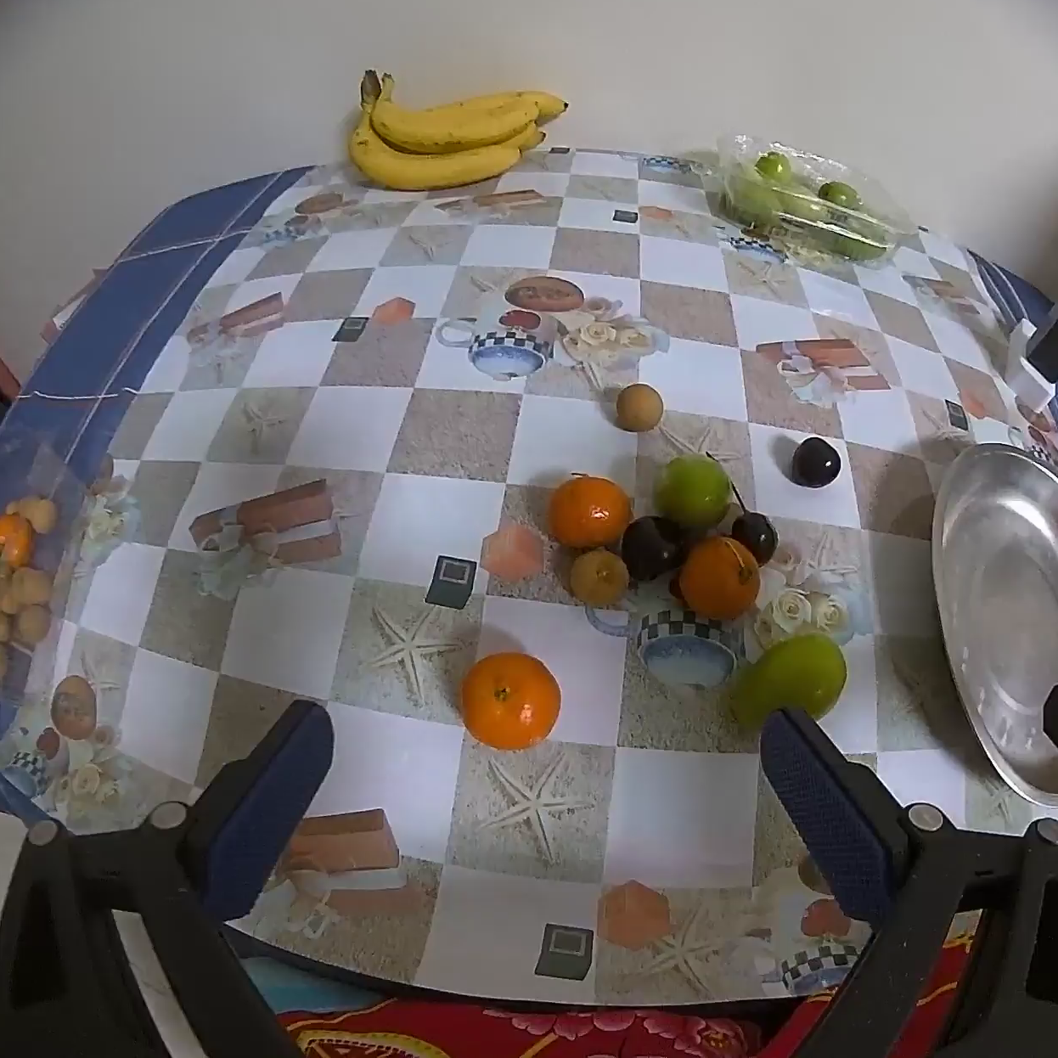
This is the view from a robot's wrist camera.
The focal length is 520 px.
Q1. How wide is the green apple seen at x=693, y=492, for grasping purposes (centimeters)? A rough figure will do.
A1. roughly 3 cm

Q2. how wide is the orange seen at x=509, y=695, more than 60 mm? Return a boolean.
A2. false

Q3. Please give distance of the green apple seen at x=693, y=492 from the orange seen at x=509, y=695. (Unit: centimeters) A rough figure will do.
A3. About 11 cm.

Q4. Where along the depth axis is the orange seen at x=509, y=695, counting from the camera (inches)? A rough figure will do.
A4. 8 in, roughly.

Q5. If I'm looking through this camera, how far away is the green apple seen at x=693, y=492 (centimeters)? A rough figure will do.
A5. 22 cm or so.

